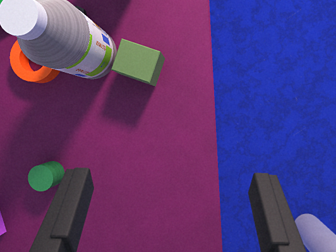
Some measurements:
> In this image, which is closer: the block at pixel (138, 62) or the surface at (232, 241)?
The block at pixel (138, 62) is closest.
> Work out how far the cylinder at pixel (46, 175) is from the camera's viewpoint.
The depth is 0.339 metres.
> Does the surface at (239, 52) lie farther from the camera than the bottle at pixel (57, 35)? Answer yes or no.
yes
> If you stretched a string from the surface at (162, 173) straight to the block at pixel (138, 62), how long would it be?
It's about 0.133 metres.
> What's nearer the camera in this picture, the surface at (162, 173) or the surface at (220, 158)?
Closer: the surface at (162, 173)
> Give me the range from the camera to the surface at (180, 247).
Somewhere near 0.355 metres.
